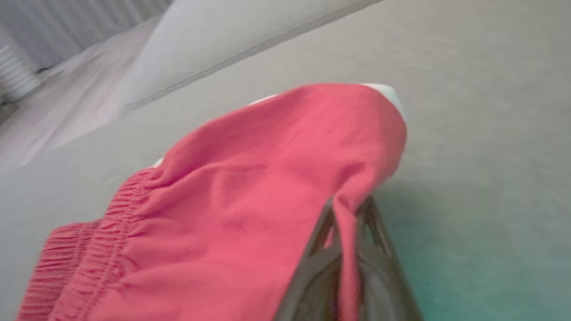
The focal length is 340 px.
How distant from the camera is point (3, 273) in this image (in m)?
0.253

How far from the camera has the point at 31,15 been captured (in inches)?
137.72

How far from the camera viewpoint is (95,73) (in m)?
2.660

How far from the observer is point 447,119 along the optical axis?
0.182 metres

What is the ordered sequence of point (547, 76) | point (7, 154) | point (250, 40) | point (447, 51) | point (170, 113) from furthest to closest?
point (7, 154)
point (250, 40)
point (170, 113)
point (447, 51)
point (547, 76)

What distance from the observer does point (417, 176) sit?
16.2cm

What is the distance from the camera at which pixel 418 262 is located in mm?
133

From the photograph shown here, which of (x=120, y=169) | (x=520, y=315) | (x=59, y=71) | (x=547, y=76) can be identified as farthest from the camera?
(x=59, y=71)

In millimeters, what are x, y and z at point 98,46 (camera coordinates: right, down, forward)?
(-1719, -1058, 3501)

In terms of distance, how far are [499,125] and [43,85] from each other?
145.06 inches

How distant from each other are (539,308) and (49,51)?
4.418 meters

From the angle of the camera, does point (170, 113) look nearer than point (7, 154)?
Yes

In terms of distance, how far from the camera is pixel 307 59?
0.314 meters

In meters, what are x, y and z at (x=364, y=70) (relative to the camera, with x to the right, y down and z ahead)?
(0.060, -0.069, 0.256)

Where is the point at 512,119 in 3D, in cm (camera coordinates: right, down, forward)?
(12.0, -2.3, 16.3)

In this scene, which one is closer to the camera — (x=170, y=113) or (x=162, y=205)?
(x=162, y=205)

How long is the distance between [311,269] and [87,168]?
0.313 m

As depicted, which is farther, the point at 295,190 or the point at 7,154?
the point at 7,154

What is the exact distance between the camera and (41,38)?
361.8cm

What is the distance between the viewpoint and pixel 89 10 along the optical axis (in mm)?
3512

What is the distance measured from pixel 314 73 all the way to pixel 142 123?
7.32 inches

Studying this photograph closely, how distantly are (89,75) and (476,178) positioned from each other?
2965mm

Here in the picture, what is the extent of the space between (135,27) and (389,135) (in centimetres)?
385.1
